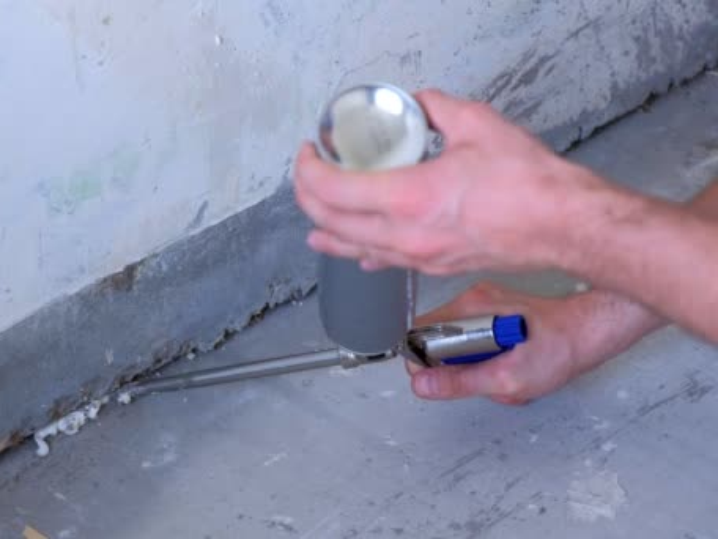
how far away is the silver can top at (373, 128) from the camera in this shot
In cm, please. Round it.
119 cm.
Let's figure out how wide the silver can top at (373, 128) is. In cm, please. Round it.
6 cm.
